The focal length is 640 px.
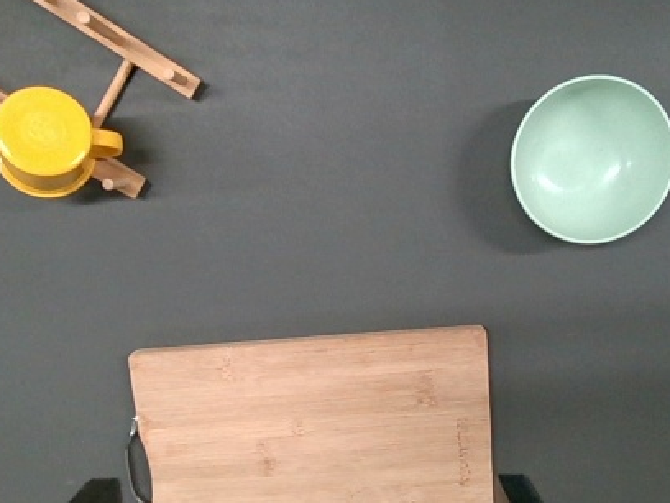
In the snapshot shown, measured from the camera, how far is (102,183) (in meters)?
0.54

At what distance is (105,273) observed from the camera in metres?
0.59

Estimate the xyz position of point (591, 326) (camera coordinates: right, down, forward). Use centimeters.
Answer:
(24.0, 7.0, 58.6)

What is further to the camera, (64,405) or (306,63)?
(64,405)

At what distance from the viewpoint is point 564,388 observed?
1.949ft

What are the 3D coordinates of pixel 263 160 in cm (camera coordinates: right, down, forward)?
(-6.4, -8.1, 57.5)

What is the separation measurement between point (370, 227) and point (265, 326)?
0.440 ft

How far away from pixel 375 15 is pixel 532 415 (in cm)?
39.4

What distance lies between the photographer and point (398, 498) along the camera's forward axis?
23.59 inches

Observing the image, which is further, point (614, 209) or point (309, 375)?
point (309, 375)

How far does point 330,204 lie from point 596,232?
232 millimetres

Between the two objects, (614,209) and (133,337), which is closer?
(614,209)

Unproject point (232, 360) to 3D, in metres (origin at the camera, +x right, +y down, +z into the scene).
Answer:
(-0.094, 0.101, 0.587)

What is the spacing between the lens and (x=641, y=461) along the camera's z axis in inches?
23.68

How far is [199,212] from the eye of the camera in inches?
22.95

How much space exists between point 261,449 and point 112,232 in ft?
0.80

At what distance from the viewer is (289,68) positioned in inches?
22.18

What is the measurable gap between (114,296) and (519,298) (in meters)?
0.38

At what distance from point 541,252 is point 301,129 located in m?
0.24

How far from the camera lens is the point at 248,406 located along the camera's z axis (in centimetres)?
59.2

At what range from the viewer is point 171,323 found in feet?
1.96
